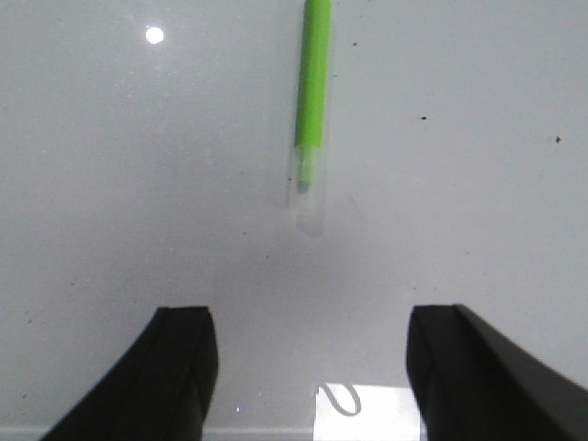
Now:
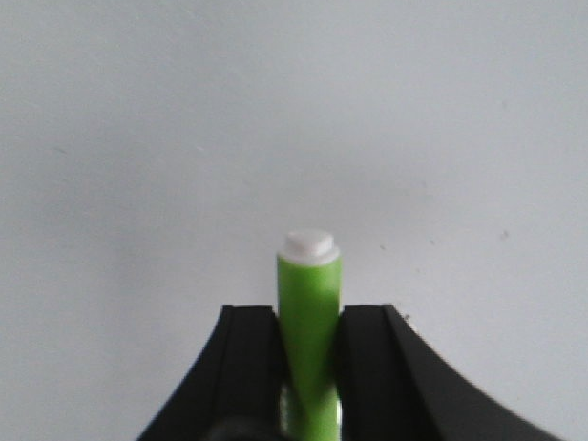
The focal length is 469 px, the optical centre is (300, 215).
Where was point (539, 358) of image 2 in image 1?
[437, 74]
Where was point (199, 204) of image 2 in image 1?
out of view
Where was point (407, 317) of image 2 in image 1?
[346, 49]
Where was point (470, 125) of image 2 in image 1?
out of view
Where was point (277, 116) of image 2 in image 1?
out of view
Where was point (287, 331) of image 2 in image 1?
on the gripper
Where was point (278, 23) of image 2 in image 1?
out of view
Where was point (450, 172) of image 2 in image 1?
out of view
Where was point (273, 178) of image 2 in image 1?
out of view
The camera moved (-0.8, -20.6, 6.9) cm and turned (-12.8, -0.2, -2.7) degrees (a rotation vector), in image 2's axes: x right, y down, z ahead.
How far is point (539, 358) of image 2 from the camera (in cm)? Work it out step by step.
Match in image 1: (437, 74)
Lens distortion: small
Corrected for the turn = (437, 74) rotated by (12.8, 0.2, 2.7) degrees = (462, -43)
Shift in y = -43 − 358 = -401 px
Pixels from centre = -43 − 215 = -258 px
Depth = (focal length × move down − pixels from centre × move ahead) ÷ shift = (469 × (-20.6) − (-258) × 6.9) ÷ (-401) = (-9661.4 − (-1780.2)) ÷ (-401) = -7881.2 ÷ (-401) = 19.7 cm
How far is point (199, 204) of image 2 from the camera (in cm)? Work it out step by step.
Match in image 1: out of view, so can't triangulate
Depth by eye ≈ 18.6 cm
